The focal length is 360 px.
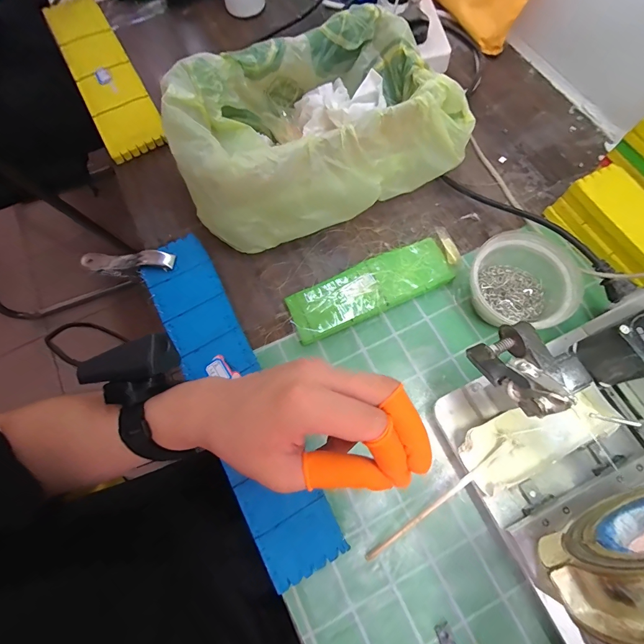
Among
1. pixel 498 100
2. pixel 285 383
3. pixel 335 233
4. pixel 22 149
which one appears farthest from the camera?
pixel 22 149

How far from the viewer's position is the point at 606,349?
0.894 ft

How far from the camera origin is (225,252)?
41.6cm

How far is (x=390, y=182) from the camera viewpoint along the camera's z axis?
0.386 metres

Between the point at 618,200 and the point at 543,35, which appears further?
the point at 543,35

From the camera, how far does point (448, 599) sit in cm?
29.3

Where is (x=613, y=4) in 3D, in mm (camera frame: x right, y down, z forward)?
(337, -368, 408)

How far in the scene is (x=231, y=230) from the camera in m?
0.373

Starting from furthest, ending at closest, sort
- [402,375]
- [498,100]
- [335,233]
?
[498,100] > [335,233] > [402,375]

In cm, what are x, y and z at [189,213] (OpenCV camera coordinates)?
(-15.9, -13.1, 42.7)

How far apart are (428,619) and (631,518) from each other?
18.1 cm

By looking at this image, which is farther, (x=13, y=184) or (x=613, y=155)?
(x=13, y=184)

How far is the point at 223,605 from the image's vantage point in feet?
1.065

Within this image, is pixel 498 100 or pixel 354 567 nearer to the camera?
pixel 354 567

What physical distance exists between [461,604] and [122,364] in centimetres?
33.3

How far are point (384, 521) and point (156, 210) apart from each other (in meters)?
0.434

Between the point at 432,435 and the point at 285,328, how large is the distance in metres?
0.180

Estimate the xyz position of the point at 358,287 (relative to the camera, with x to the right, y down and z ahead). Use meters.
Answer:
(0.039, -0.037, 0.379)

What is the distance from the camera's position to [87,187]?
964 mm

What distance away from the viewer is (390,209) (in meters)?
0.426

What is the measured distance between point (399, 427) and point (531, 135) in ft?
1.475

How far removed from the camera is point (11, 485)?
0.991 feet

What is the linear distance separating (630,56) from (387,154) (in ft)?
1.061
